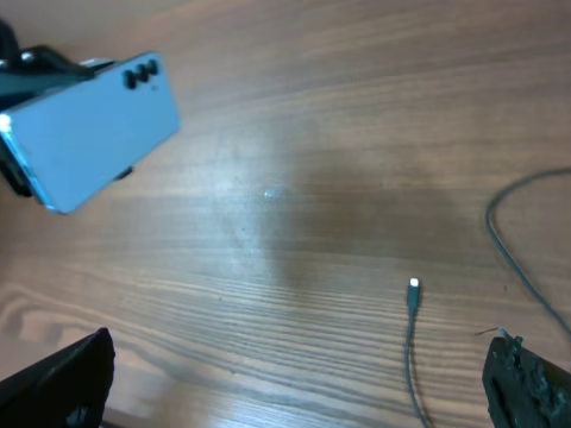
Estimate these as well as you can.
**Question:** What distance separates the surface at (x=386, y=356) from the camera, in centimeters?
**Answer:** Around 41.9 centimeters.

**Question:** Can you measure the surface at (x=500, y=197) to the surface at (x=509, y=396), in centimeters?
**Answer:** roughly 37.0 centimeters

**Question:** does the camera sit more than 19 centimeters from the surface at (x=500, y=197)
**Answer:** yes

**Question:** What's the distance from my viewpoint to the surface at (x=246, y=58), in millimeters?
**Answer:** About 625 millimeters.

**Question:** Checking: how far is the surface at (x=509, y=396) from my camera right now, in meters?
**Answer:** It's about 0.083 meters away.

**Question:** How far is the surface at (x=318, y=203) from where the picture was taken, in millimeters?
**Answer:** 501 millimeters.

